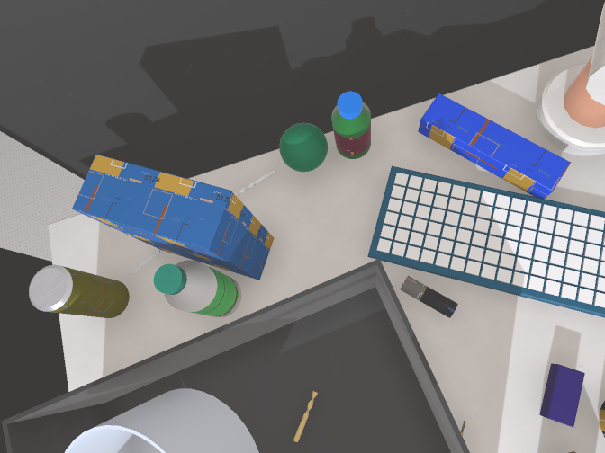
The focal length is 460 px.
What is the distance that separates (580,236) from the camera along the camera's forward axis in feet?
1.832

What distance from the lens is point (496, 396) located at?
1.780ft

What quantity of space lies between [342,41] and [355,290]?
386mm

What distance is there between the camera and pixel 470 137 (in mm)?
589

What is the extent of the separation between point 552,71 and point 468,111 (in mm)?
154

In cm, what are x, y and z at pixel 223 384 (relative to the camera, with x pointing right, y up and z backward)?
(-10.1, -20.4, -59.1)

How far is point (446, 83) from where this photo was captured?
2.940 feet

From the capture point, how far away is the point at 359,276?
46.0 centimetres

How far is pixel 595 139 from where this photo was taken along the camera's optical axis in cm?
56.8

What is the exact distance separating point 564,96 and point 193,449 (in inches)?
23.57

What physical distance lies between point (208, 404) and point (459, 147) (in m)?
0.443

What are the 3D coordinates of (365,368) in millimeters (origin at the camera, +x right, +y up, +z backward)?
(80, -179, -570)

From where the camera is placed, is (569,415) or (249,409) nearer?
(569,415)

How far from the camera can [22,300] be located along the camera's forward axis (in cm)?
76.2

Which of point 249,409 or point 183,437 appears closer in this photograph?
point 183,437

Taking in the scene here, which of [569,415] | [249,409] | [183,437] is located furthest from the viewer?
[249,409]

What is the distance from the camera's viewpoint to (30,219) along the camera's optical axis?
1433 millimetres
